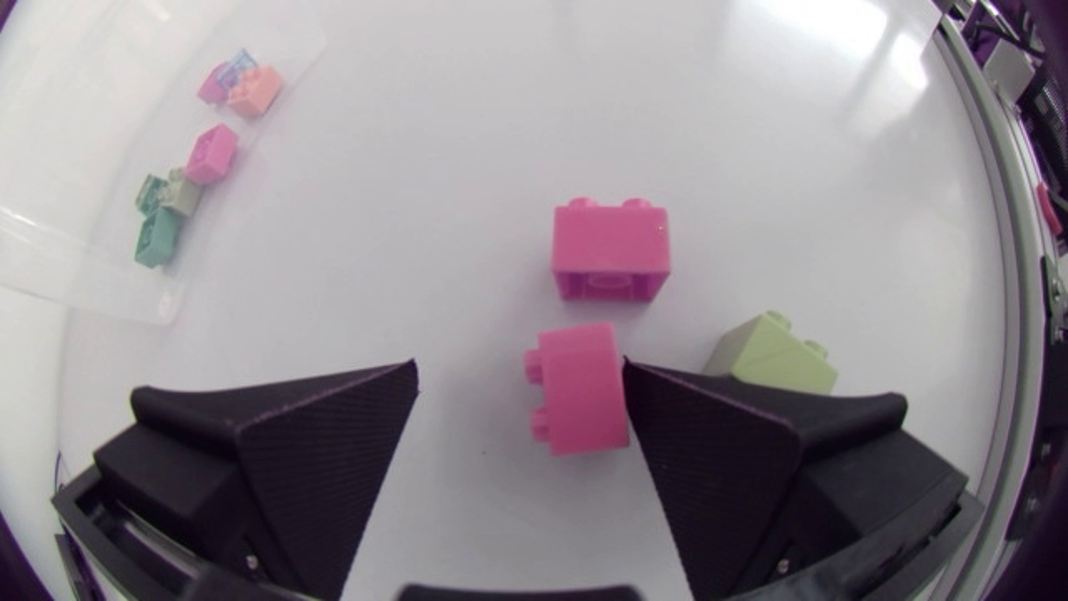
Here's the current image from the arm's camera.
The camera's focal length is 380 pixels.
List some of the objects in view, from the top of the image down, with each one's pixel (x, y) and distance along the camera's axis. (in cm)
pink toy brick: [257, 87], 18.8 cm
pink toy brick: [211, 157], 16.8 cm
pink toy brick: [621, 252], 9.6 cm
light green toy brick: [761, 351], 8.0 cm
pink toy brick: [578, 369], 8.9 cm

